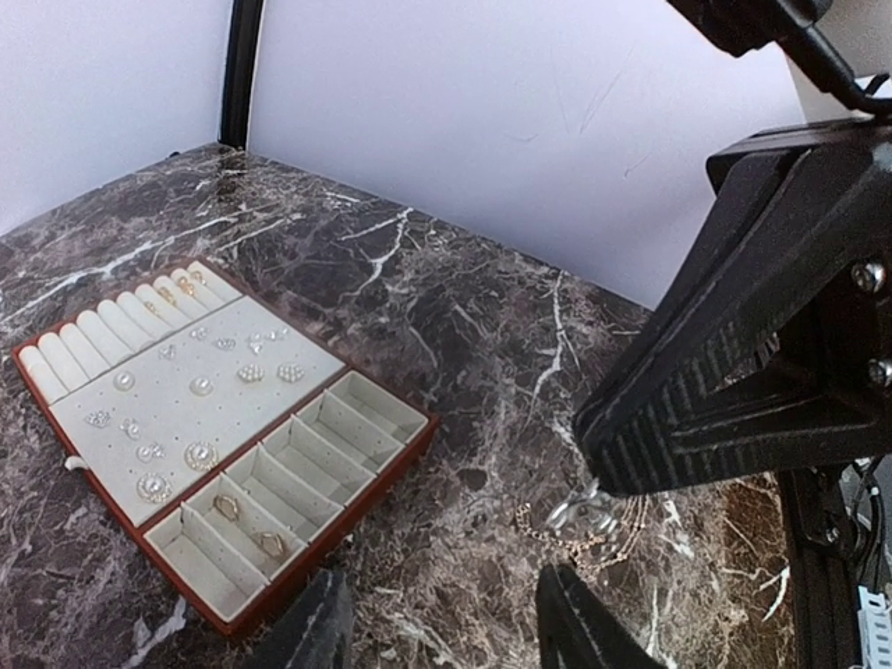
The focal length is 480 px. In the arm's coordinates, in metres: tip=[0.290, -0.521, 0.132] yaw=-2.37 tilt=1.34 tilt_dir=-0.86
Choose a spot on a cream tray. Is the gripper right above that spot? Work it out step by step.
Cream tray: at (233, 442)
Going straight down, the gripper lands: below the image
Gap right in the image ≈ -0.081 m
Gap up in the image ≈ 0.097 m
Image right, in the arm's axes = (cos(yaw), sin(yaw)) = (cos(-2.37), sin(-2.37)) = (-0.717, -0.697)
Image up, in the arm's axes = (-sin(yaw), cos(yaw)) = (0.697, -0.717)
Move = gap right · image right + gap up · image up = -0.081 · (-0.717, -0.697) + 0.097 · (0.697, -0.717) = (0.126, -0.013) m
Goal = tip + move = (0.290, -0.521) + (0.126, -0.013) = (0.416, -0.534) m
Length of the move = √(0.126² + (-0.013)²) = 0.127 m
Lined up (within 0.02 m)? 0.127 ≥ 0.02, so no
